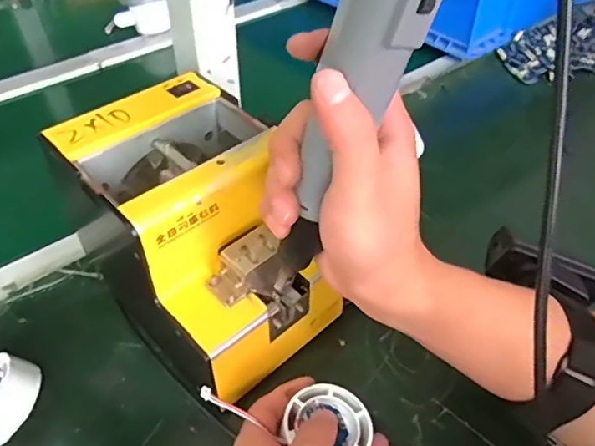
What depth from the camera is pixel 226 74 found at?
1.466 feet

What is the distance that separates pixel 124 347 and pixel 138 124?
0.17 meters

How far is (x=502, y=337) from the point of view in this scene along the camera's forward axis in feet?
0.85

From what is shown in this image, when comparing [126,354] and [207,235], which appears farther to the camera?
[126,354]

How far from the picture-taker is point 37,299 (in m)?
0.42

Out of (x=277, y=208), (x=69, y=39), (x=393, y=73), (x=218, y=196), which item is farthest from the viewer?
(x=69, y=39)

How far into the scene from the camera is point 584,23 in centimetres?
78.0

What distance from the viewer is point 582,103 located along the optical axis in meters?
0.65

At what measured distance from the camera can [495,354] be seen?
265 millimetres

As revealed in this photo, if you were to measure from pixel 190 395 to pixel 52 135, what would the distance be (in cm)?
20.2

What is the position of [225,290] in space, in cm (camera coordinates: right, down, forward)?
(-4.7, 4.4, 33.3)

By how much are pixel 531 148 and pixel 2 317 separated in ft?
1.94

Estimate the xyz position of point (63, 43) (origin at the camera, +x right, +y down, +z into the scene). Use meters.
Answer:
(-0.461, -0.353, 1.002)

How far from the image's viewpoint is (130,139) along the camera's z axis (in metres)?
0.35

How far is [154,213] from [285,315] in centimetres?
11.2

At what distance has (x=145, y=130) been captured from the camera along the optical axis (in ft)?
1.15

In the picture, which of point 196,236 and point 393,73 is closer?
point 393,73

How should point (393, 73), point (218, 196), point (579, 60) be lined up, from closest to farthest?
point (393, 73) → point (218, 196) → point (579, 60)

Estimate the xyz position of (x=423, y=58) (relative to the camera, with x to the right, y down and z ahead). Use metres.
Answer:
(0.188, -0.246, 0.763)

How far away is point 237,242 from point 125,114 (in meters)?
0.12

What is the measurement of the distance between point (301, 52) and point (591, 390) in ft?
0.74

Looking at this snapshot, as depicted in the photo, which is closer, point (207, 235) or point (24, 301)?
point (207, 235)

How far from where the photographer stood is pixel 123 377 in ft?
1.23
